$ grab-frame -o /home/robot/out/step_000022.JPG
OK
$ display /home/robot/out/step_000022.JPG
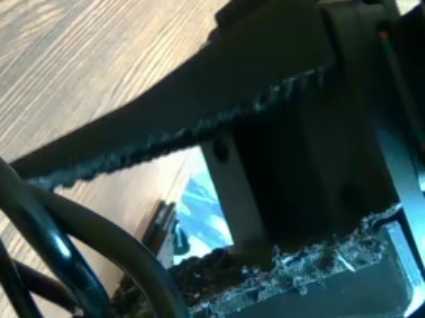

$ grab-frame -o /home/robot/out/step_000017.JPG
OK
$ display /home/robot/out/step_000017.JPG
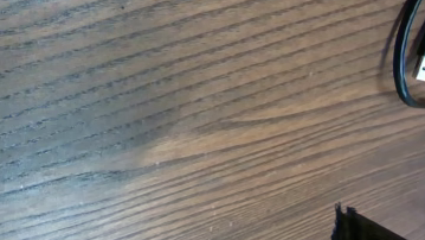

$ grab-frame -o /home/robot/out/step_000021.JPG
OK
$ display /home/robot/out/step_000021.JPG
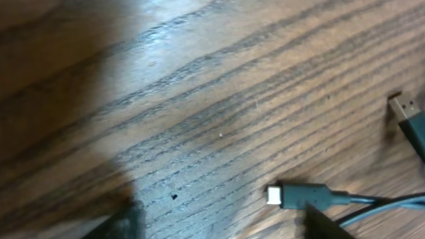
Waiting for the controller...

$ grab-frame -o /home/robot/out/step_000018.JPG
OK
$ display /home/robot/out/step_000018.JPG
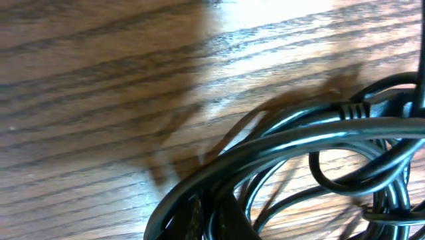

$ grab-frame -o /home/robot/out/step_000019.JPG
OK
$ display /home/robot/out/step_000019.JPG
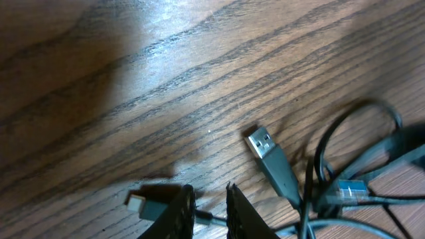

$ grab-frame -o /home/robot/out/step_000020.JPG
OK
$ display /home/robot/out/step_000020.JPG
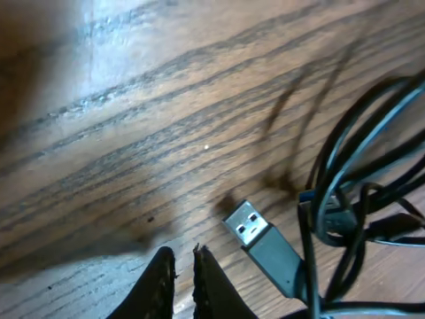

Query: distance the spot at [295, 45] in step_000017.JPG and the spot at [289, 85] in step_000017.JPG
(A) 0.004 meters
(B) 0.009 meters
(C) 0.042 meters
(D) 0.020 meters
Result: (D)
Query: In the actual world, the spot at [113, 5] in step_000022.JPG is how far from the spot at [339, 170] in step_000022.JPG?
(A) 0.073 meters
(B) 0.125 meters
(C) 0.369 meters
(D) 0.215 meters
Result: (C)
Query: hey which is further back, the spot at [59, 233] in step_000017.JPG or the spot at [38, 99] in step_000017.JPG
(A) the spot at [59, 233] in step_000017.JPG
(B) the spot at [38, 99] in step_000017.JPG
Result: (A)
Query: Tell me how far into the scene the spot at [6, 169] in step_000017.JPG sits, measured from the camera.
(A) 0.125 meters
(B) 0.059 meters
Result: (A)
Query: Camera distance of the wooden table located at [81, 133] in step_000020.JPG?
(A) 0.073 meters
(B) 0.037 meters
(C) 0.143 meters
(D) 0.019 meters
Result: (A)
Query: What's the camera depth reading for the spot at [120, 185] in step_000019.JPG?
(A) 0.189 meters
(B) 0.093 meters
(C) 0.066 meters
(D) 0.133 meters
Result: (B)
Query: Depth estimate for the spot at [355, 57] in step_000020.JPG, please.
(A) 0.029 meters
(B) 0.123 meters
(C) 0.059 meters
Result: (B)
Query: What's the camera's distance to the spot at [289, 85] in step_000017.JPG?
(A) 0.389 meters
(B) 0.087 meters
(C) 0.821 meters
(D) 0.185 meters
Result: (D)
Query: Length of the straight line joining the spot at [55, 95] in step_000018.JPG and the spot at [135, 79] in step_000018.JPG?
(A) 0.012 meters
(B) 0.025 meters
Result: (B)
